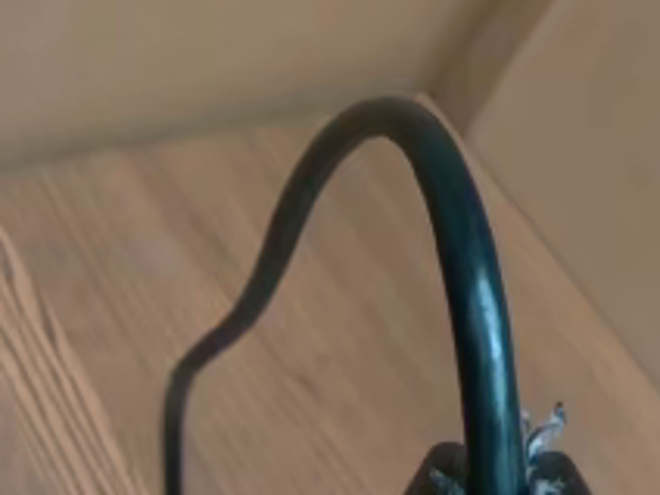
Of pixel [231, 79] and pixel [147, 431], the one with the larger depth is pixel [231, 79].
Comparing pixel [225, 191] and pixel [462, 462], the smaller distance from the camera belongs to pixel [462, 462].
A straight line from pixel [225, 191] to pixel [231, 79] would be 8.4 centimetres long.
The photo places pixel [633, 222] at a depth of 74.4 centimetres.
